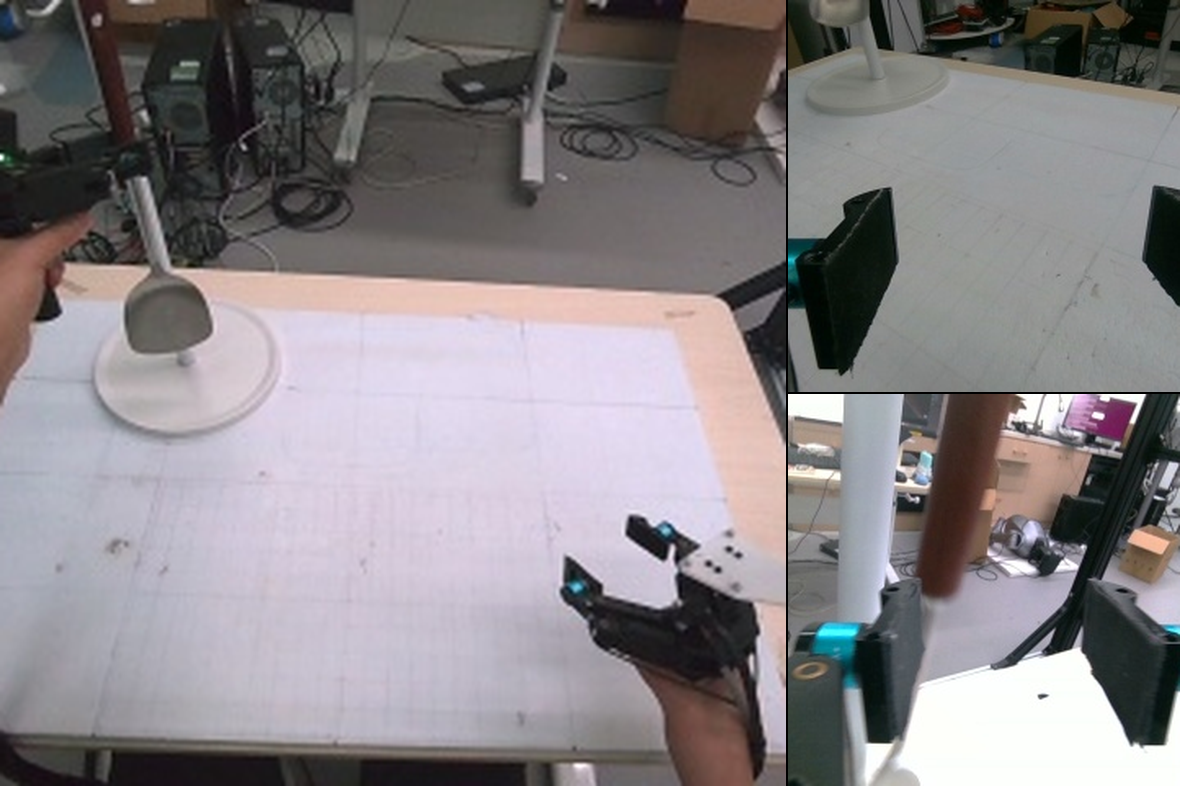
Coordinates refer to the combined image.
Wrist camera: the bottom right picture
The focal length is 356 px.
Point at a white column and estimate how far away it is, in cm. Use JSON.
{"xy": [869, 500], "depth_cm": 12.9}
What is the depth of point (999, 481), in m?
2.890
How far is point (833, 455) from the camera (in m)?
1.525
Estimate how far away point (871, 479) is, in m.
0.126
